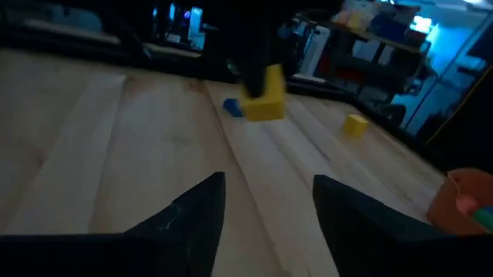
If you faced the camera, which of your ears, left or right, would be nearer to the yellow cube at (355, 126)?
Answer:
left
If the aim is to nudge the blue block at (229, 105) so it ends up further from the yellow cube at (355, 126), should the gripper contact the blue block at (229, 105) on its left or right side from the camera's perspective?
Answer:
right
